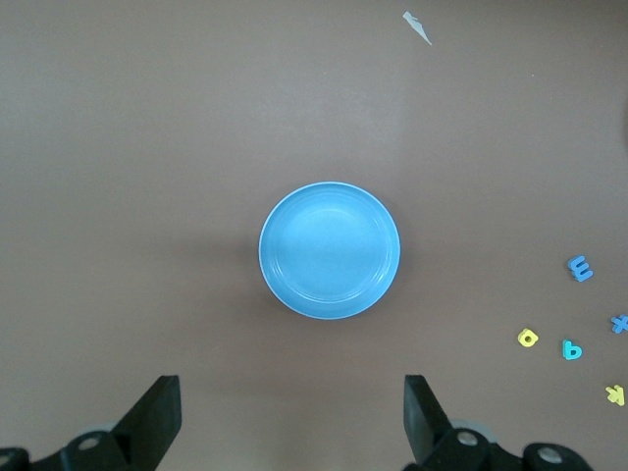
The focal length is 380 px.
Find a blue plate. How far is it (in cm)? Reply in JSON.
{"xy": [330, 249], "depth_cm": 55.1}
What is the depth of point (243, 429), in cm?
60.5
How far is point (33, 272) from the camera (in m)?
0.56
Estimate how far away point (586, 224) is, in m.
0.55
